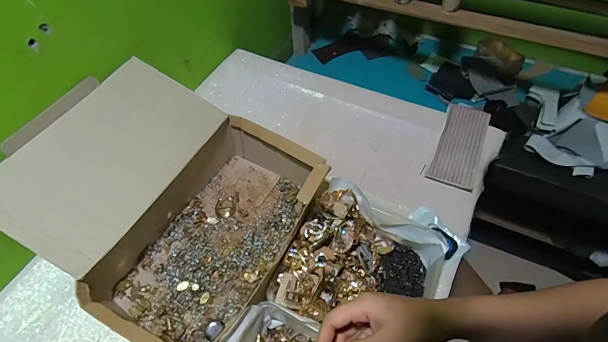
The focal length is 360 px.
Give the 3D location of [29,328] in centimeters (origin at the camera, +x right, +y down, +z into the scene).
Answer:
(-38.7, 22.2, 50.5)

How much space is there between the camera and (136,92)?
0.56 meters

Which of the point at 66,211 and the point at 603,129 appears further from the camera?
the point at 603,129

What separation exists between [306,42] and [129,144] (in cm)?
66.6

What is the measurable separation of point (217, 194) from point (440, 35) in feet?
2.72

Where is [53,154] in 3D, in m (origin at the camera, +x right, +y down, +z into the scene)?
(-0.349, -0.024, 0.499)

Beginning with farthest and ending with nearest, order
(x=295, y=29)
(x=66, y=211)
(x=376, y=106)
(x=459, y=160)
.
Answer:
(x=295, y=29) > (x=376, y=106) > (x=459, y=160) > (x=66, y=211)

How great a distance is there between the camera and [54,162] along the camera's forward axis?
497mm

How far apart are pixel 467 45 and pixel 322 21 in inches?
18.13

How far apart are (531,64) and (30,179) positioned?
114.5cm

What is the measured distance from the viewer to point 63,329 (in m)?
0.51

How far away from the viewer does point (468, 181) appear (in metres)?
0.61

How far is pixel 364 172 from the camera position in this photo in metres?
0.66

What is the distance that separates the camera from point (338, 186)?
0.54m

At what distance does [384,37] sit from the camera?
1.07 metres

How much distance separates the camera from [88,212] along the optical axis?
1.580 ft

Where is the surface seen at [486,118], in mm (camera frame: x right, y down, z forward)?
(350, -101, 685)

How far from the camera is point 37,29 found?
1.500 feet

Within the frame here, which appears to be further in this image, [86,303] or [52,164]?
[52,164]

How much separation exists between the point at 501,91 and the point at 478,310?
73.7 cm

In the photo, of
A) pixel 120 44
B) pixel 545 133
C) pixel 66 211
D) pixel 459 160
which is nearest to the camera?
pixel 66 211

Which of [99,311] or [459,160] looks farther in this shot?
[459,160]

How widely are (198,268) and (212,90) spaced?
398 mm
